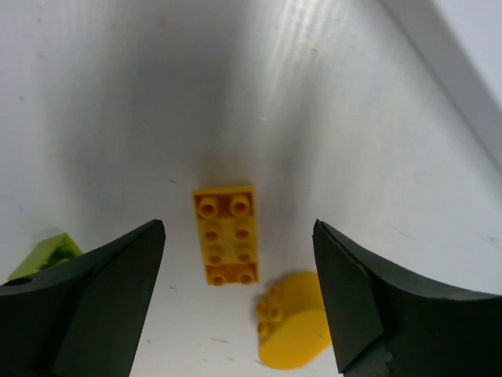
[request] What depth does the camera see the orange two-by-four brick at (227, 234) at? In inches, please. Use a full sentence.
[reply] The orange two-by-four brick at (227, 234) has a depth from the camera of 6.4 in.
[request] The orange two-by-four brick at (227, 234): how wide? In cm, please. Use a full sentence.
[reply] The breadth of the orange two-by-four brick at (227, 234) is about 3.0 cm.
